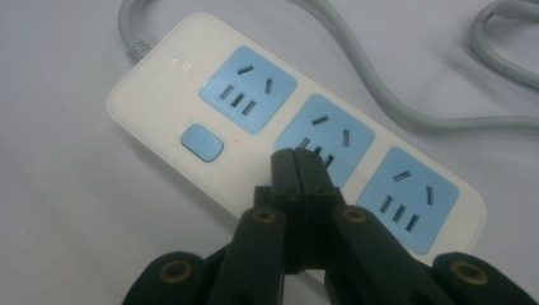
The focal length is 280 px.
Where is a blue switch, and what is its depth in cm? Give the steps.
Pixel: (202, 144)
Endpoints: (185, 130), (218, 155)
Apparent span = √((218 − 185)² + (155 − 130)²) = 41 px
Real span ≈ 1.8 cm
Distance from the camera = focal length × real span / apparent span = 280 × 1.8 / 41 = 12.3 cm
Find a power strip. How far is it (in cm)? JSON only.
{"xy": [153, 76], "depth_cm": 12.8}
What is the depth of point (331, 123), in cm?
12.4
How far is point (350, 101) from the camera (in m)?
0.16
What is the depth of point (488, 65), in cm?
16.9
